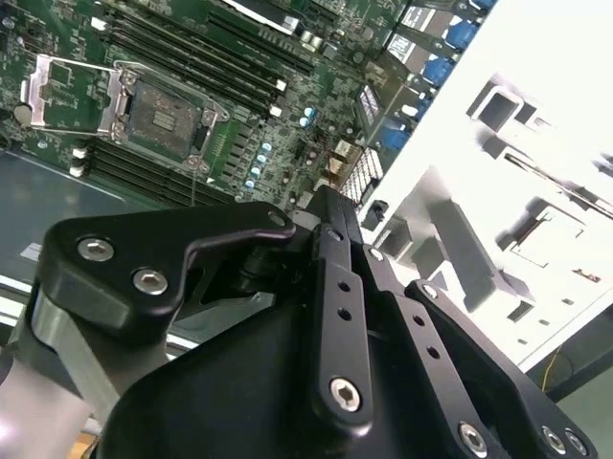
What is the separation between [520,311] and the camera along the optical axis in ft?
1.361

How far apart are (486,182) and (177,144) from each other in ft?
0.977

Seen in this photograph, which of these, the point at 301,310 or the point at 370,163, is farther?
the point at 370,163

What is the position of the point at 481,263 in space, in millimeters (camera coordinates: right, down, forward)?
(139, 29, 299)

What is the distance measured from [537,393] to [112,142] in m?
0.370

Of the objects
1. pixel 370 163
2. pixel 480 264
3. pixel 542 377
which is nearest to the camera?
pixel 370 163

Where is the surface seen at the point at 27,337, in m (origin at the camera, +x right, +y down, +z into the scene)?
(-0.059, 0.024, 0.080)

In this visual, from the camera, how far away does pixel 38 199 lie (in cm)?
32.4

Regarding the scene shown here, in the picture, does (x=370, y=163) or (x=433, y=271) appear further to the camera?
(x=433, y=271)

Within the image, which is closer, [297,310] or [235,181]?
[297,310]

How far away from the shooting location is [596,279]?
0.438 m

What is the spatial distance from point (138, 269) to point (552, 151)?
39.3 cm

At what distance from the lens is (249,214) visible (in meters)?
0.110

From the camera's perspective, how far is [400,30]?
28.5 centimetres

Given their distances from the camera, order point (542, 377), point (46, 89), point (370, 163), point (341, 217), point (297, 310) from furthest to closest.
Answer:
point (542, 377) → point (46, 89) → point (370, 163) → point (341, 217) → point (297, 310)

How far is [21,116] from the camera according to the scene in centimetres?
33.6

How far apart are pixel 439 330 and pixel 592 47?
33.1 cm

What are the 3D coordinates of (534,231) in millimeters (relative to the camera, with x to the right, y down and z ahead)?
(234, 5, 382)

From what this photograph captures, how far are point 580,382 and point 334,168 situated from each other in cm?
206.5

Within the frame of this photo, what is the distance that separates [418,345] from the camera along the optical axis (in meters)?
0.084

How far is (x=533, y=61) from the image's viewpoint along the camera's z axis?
1.033 ft

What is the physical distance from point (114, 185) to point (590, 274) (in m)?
0.531

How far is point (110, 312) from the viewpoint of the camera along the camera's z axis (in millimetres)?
67
